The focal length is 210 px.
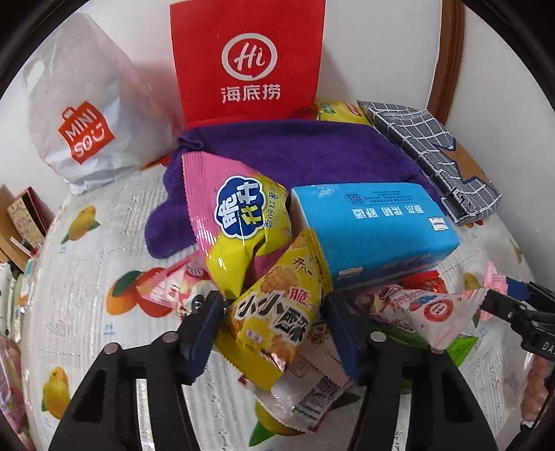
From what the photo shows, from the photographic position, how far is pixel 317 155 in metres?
0.310

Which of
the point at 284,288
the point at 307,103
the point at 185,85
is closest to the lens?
the point at 284,288

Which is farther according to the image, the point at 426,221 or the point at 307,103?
the point at 307,103

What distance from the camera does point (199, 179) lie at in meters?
0.133

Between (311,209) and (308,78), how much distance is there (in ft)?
0.874

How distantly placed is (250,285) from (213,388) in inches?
3.41

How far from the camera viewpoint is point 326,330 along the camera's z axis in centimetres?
13.4

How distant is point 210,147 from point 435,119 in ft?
1.759

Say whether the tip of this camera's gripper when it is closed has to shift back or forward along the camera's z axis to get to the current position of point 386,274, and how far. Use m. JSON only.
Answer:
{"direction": "forward", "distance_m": 0.022}

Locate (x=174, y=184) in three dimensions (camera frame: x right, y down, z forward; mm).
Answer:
(-108, -62, 210)

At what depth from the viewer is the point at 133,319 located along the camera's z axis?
0.501 feet

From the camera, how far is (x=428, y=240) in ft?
0.475

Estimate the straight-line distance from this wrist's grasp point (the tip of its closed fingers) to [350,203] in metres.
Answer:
0.094

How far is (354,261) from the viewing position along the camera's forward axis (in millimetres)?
133

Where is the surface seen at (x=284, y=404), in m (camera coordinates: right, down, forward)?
(0.007, 0.106, 0.109)

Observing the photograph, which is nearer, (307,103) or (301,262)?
(301,262)

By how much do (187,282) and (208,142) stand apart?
0.886ft

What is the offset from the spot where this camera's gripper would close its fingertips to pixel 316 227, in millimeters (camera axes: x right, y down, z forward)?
(30, -44, 16)

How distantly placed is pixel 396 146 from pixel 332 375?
1.243 ft

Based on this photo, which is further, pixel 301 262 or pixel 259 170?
pixel 259 170

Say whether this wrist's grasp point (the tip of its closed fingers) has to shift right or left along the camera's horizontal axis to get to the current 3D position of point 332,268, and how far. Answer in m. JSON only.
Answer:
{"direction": "right", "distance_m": 0.038}

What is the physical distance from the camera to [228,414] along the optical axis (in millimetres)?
113

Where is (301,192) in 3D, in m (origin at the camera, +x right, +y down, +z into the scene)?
(0.023, -0.040, 0.170)

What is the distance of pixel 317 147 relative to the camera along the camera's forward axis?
32.3cm

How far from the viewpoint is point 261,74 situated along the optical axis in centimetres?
25.5

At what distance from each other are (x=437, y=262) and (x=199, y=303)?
22.1 centimetres

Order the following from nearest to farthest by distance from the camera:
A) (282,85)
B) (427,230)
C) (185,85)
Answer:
1. (427,230)
2. (185,85)
3. (282,85)
